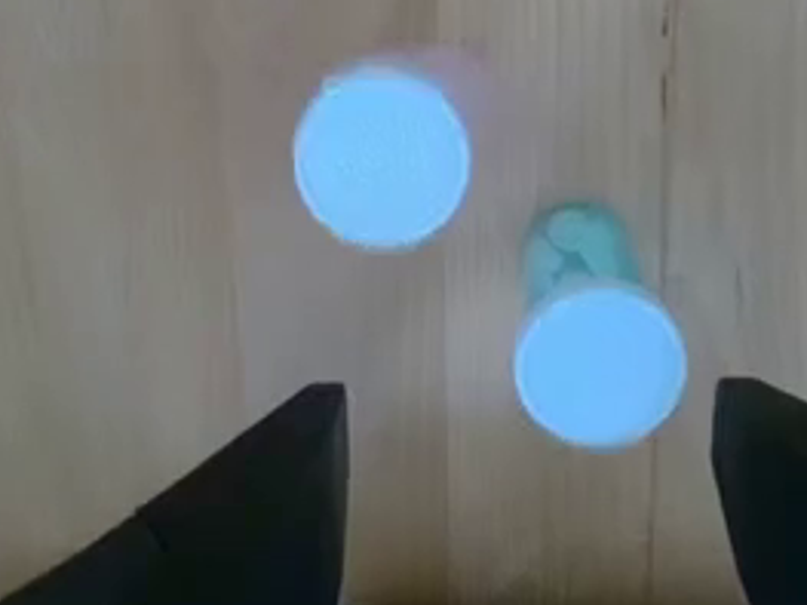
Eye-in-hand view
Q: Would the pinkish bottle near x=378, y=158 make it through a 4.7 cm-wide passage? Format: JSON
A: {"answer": true}
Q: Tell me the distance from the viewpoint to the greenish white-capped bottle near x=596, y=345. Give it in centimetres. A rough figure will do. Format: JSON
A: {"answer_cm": 15}
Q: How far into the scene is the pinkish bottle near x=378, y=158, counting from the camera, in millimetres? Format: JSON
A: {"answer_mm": 145}
